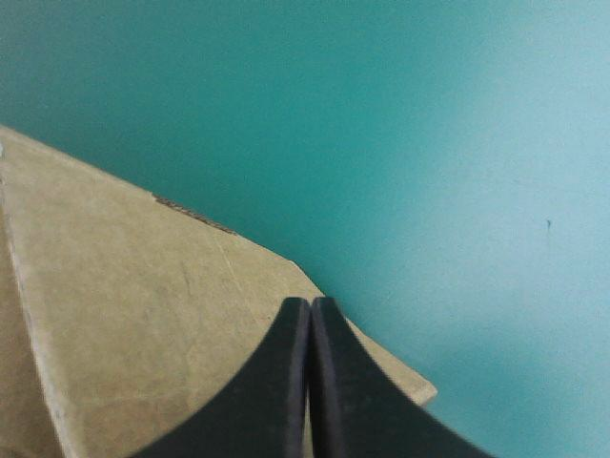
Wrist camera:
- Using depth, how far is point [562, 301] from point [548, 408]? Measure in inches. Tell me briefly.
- A straight line from point [562, 301] to point [548, 408] would be 2 inches long.
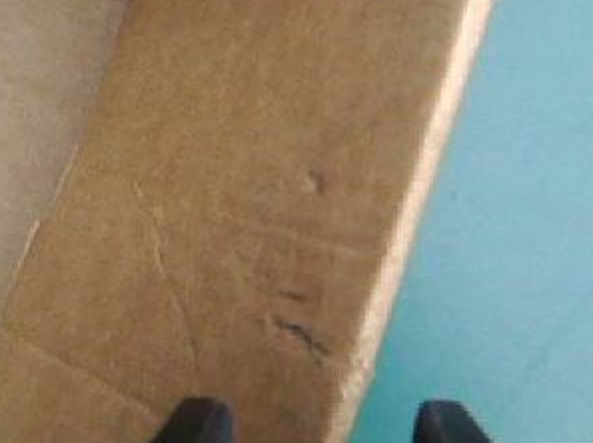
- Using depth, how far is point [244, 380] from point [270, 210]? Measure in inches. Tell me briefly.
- A straight line from point [244, 380] to point [270, 210] would be 1 inch long.
